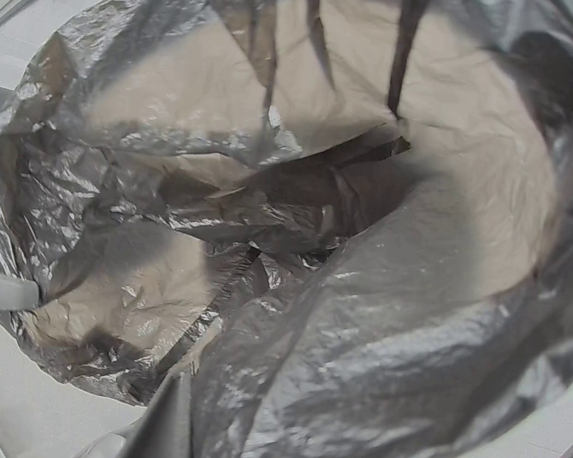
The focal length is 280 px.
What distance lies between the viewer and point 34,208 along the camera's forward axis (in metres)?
0.089

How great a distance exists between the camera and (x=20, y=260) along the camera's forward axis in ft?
0.294

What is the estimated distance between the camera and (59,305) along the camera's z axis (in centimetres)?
10.6

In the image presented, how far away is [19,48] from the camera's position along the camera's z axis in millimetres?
786

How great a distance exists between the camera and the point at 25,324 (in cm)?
9.2

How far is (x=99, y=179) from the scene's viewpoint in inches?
3.60

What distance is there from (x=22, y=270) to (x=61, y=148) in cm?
6.3

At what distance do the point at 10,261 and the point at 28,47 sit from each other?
4.723 ft

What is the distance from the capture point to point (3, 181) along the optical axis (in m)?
0.076

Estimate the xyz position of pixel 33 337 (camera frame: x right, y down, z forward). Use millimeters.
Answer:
(-117, 56, 95)

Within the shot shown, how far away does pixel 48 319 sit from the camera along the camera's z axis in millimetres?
101

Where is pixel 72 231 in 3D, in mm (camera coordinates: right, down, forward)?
(-88, 2, 95)

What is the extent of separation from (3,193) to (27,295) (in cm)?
4.7

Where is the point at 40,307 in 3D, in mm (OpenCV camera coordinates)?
(-111, 39, 96)

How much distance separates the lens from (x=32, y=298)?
0.293 ft
